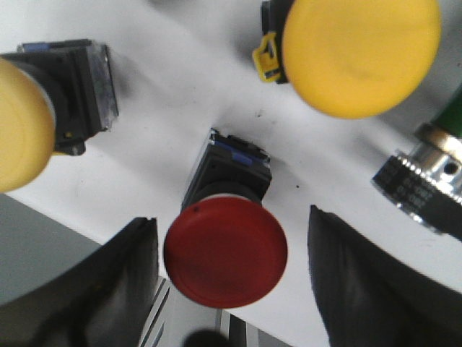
> If the red button at 225,246 and the yellow button at 356,56 traded places in a tray, with the red button at 225,246 moving to where the yellow button at 356,56 is, which way in the image would the red button at 225,246 move, left or right?
(A) right
(B) left
A
> If I poke the right side of the yellow button at 356,56, as seen in the image, does it move closer to the red button at 225,246?
(A) yes
(B) no
A
